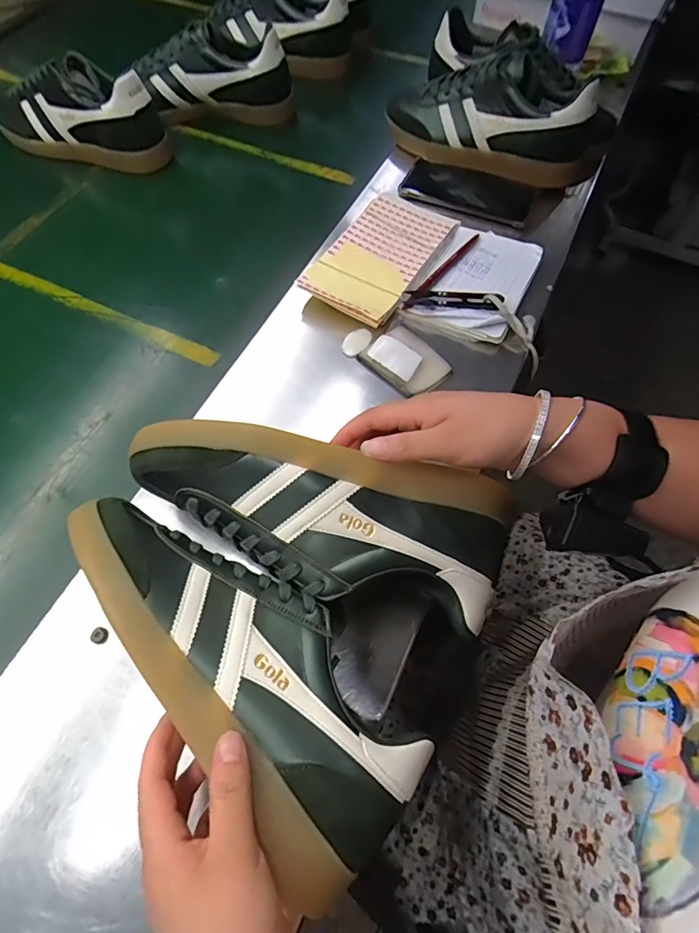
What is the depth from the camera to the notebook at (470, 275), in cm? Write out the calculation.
Opposite edges: (494, 233), (447, 335)
Actual size parallel to the image plane: about 12.4 cm
Size in the image = sqrt((494 - 447)^2 + (335 - 233)^2) = 112 px
Focal length: about 470 px
Distance from the camera = focal length * actual size / size in the image = 470 * 12.4 / 112 = 52.0 cm
